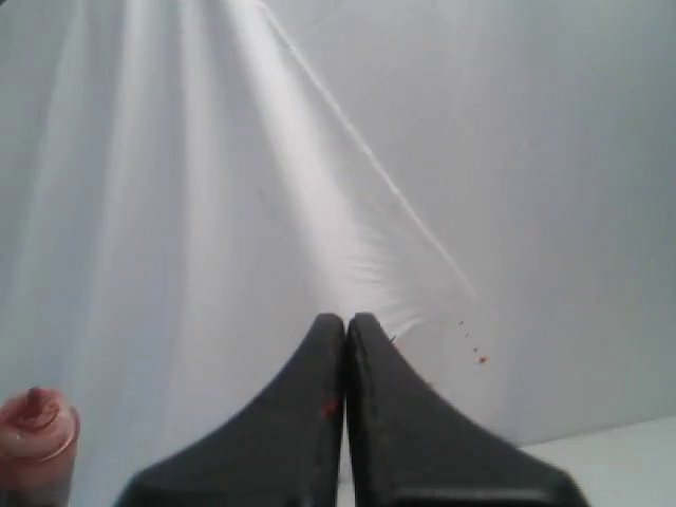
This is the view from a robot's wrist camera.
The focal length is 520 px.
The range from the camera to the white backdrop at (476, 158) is 0.663 m.
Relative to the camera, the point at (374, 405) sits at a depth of 0.078 m.
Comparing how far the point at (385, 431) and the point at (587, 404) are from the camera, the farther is the point at (587, 404).
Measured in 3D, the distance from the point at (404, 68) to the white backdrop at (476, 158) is 0.148 m.
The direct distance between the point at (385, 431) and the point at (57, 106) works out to 0.848 m.
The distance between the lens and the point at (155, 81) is 0.721 m.
